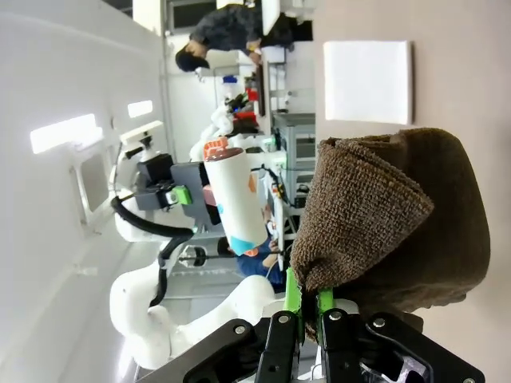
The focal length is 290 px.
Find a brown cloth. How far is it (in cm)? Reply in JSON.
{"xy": [373, 241], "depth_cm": 10.3}
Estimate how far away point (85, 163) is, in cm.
250.6
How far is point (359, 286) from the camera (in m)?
0.12
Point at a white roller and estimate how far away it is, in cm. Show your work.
Pixel: (227, 167)
Edge pixels: (222, 151), (252, 248)
Apparent span = sqrt((252 - 222)^2 + (248 - 151)^2) = 102 px
True span: about 10.6 cm
Distance from the camera = focal length * true span / apparent span = 290 * 10.6 / 102 = 30.1 cm
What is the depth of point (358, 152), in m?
0.10
